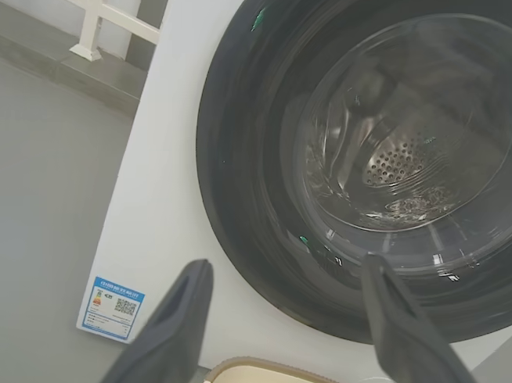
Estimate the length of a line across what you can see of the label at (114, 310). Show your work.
Actual size ≈ 6.6 cm
Opposite edges: (88, 301), (134, 318)
Size in the image = √((134 − 88)² + (318 − 301)²) = 49 px
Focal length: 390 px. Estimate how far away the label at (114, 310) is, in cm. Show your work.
Distance from the camera = focal length × actual size ÷ size in the image = 390 × 6.6 ÷ 49 = 52.5 cm
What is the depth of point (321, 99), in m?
0.393
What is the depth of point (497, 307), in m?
0.463
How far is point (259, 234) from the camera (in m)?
0.425
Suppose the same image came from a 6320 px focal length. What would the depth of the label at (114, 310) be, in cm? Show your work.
Distance from the camera = focal length × actual size ÷ size in the image = 6320 × 6.6 ÷ 49 = 851.3 cm
